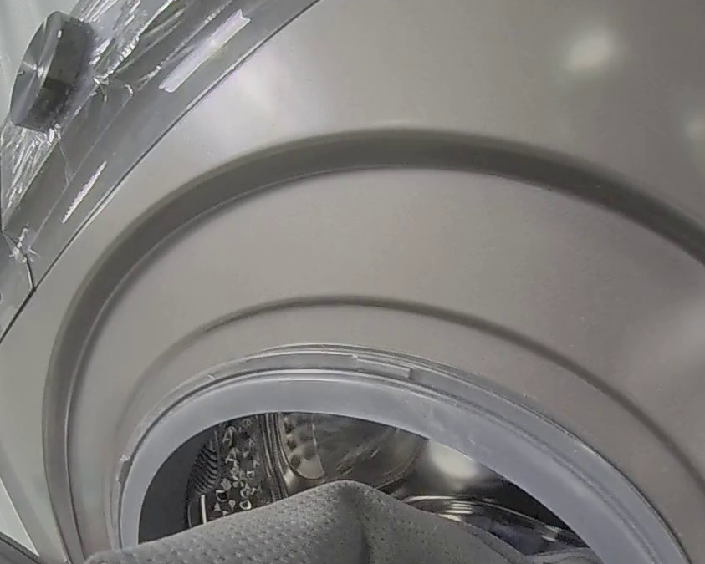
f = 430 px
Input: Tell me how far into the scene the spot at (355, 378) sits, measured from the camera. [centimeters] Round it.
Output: roughly 14 centimeters
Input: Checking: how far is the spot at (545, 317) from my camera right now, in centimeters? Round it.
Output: roughly 12 centimeters
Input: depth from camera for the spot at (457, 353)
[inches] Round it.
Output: roughly 5 inches
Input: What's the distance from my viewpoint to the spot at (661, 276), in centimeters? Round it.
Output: roughly 11 centimeters
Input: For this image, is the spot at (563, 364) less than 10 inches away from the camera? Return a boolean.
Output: true
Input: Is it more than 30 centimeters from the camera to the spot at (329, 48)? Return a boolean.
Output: false
